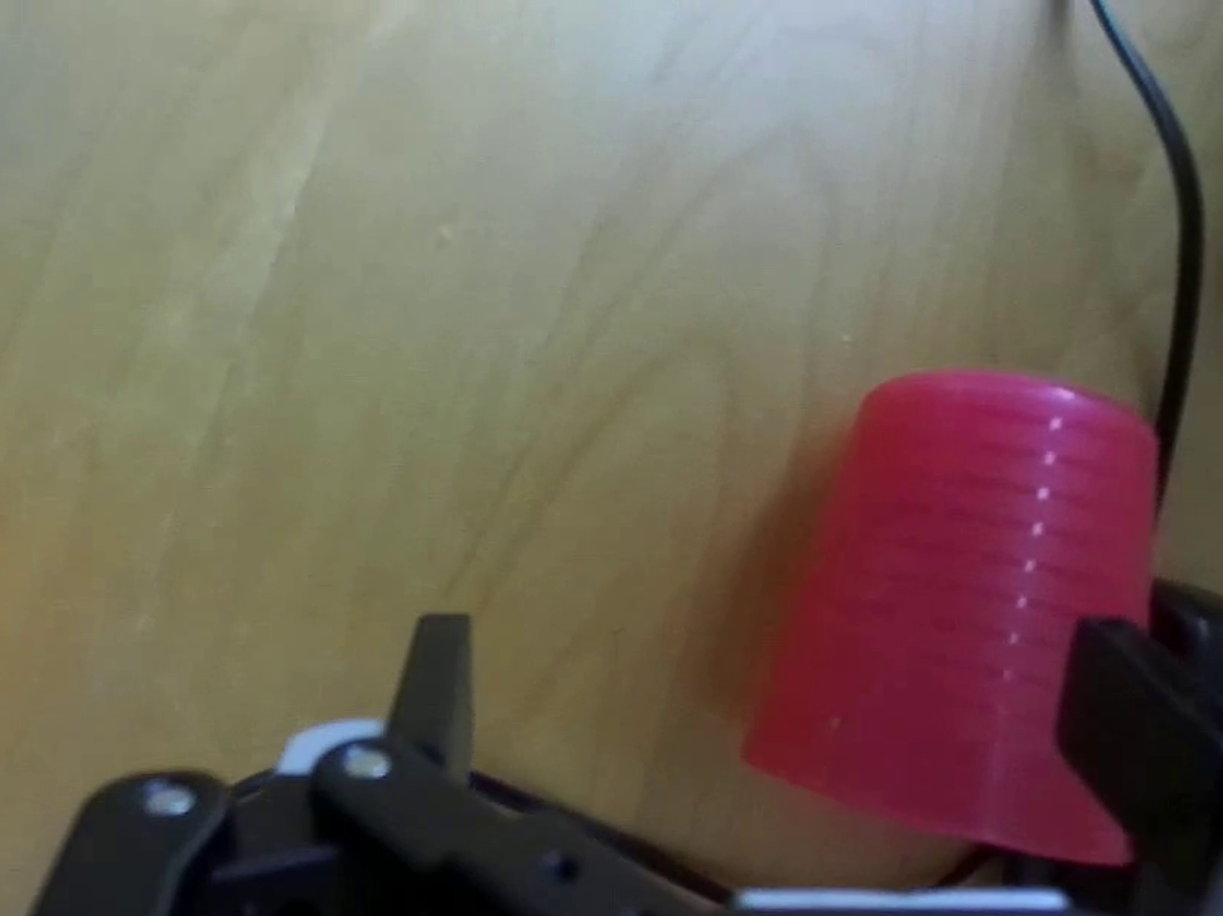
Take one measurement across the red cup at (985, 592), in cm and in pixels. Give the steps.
Actual size ≈ 8.1 cm
Endpoints: (930, 830), (1035, 379)
Size in the image = √((1035 − 930)² + (830 − 379)²) = 463 px
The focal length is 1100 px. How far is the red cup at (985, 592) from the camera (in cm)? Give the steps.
Distance from the camera = focal length × actual size / size in the image = 1100 × 8.1 / 463 = 19.2 cm
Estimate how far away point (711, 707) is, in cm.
26.0
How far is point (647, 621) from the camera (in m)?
0.26
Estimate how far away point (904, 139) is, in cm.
25.2
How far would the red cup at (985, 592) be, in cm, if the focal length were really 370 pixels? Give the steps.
Distance from the camera = focal length × actual size / size in the image = 370 × 8.1 / 463 = 6.5 cm
